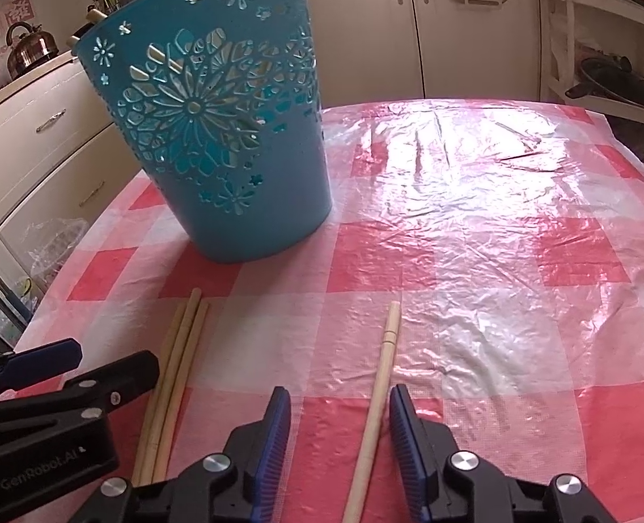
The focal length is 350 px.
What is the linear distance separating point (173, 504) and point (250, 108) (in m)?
0.153

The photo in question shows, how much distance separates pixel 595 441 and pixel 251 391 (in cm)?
14.4

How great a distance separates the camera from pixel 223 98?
0.139 metres

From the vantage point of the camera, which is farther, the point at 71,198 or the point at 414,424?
the point at 71,198

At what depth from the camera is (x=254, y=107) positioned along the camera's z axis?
15.0 cm

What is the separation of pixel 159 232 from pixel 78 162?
3.697ft

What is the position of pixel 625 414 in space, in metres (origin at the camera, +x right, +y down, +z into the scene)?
(0.120, 0.055, 0.087)

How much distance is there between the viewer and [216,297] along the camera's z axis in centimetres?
19.2

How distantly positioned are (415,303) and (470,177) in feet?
0.402

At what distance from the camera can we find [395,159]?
0.264 m

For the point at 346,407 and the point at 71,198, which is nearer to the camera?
the point at 346,407

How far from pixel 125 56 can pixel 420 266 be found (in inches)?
6.95

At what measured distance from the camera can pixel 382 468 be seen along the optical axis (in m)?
0.105

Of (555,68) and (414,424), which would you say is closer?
(414,424)

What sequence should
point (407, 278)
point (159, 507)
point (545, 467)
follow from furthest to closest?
1. point (407, 278)
2. point (545, 467)
3. point (159, 507)

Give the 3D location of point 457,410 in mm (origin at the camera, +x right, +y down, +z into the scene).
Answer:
(51, 55, 115)

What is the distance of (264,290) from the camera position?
0.188m

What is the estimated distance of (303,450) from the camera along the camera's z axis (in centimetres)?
11.7

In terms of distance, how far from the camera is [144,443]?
129 millimetres

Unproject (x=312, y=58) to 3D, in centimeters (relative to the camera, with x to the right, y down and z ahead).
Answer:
(-0.7, -11.1, 16.5)

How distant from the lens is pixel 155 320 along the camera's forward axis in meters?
0.189

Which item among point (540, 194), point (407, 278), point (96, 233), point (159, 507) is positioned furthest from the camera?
point (96, 233)

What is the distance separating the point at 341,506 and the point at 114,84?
0.202 m
